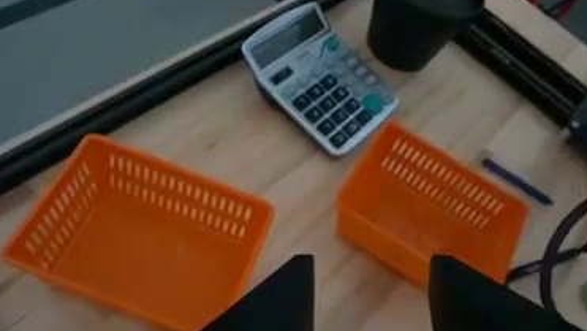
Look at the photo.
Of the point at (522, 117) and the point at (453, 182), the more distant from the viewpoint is the point at (522, 117).
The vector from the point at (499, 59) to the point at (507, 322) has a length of 25 in.
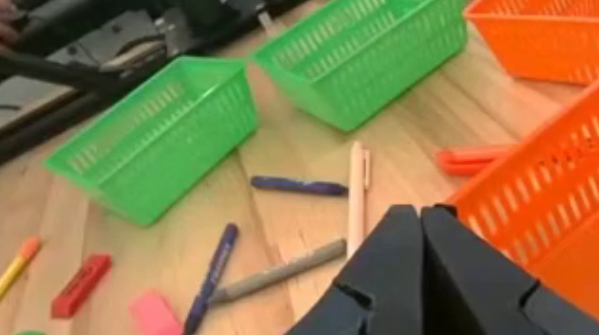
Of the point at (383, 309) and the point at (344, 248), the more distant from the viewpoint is the point at (344, 248).
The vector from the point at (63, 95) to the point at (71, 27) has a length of 14 in.
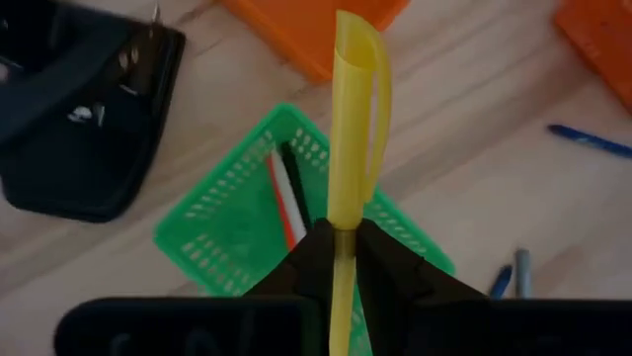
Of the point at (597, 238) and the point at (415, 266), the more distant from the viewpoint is the point at (597, 238).
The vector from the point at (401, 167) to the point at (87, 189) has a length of 9 in.
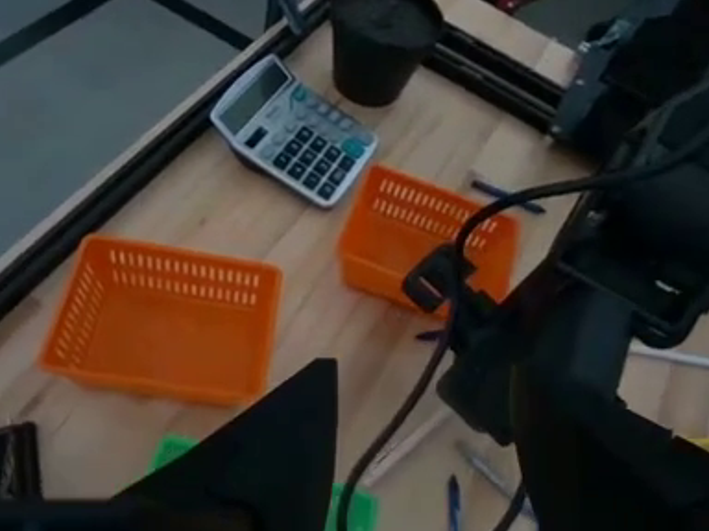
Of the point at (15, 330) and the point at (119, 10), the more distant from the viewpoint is the point at (119, 10).
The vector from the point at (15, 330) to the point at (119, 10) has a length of 66 in.
